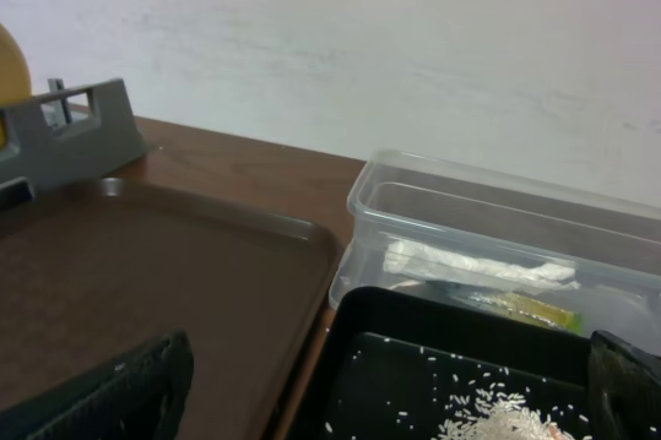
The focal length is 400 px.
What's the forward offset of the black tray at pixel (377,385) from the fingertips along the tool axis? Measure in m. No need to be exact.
0.14m forward.
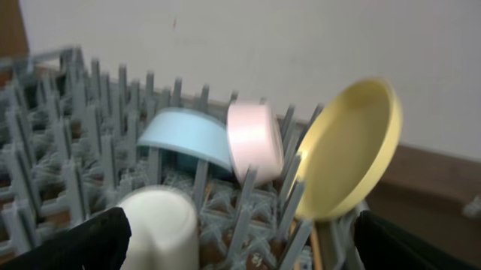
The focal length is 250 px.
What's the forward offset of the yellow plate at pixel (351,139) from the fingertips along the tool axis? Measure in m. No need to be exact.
0.20m forward.
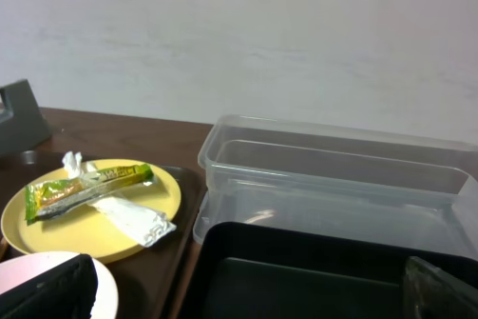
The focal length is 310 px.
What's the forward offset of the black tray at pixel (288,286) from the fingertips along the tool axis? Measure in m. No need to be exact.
0.15m forward.
